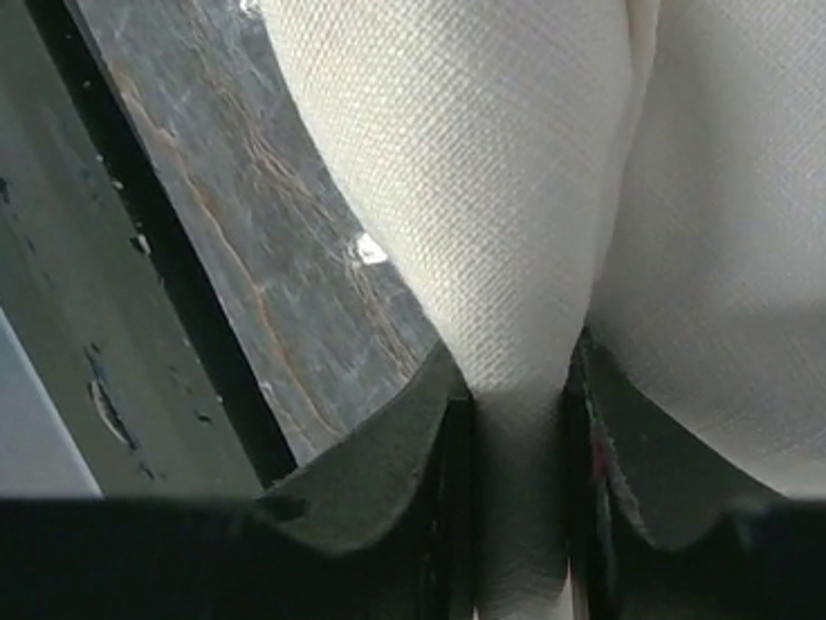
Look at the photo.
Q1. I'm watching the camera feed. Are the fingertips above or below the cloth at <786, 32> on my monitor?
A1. below

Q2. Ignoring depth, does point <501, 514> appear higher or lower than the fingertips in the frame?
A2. lower

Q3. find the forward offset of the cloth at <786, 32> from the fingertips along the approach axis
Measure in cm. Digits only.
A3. 0.6

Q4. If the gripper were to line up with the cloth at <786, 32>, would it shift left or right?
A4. right

